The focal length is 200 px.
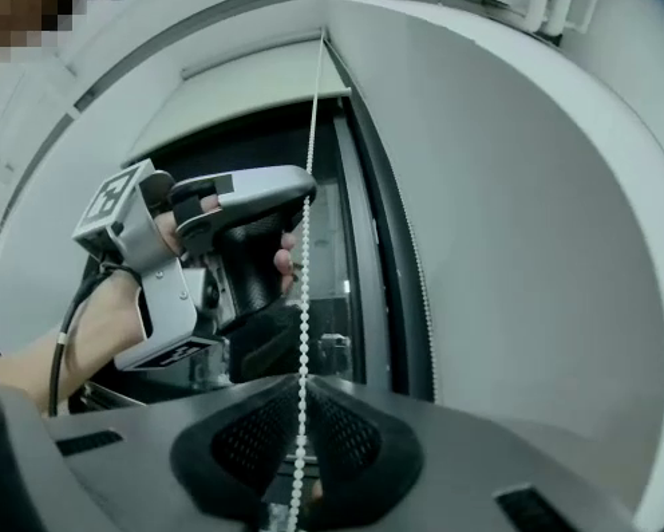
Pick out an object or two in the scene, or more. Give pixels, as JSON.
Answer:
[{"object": "thin black cable", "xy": [55, 367]}]

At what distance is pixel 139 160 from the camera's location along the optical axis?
44.6 centimetres

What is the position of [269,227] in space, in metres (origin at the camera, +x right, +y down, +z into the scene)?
(-0.052, -0.033, 0.164)

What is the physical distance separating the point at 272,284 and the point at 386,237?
20.0 cm

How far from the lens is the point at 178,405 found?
52 millimetres

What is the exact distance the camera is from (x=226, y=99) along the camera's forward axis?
487 millimetres

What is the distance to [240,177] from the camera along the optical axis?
0.132 m

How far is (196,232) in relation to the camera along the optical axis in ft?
0.413

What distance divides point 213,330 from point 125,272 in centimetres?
8.3

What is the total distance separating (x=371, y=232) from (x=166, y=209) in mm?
278

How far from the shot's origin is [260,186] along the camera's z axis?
0.135m

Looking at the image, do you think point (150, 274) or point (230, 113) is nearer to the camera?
point (150, 274)

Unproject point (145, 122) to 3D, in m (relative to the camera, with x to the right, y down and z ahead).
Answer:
(-0.744, -0.612, 0.518)

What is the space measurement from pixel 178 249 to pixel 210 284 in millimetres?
39

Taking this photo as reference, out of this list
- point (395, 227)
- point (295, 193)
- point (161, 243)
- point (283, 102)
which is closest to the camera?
point (161, 243)

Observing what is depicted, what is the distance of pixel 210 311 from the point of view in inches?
4.88

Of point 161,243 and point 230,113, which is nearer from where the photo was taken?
point 161,243

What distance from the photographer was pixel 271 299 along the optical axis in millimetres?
158
